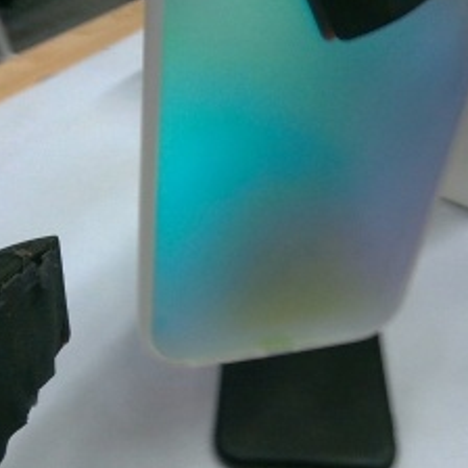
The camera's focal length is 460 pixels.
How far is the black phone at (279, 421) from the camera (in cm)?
20.3
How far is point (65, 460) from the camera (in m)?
0.193
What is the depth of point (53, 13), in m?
1.977
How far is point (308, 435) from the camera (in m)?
0.191
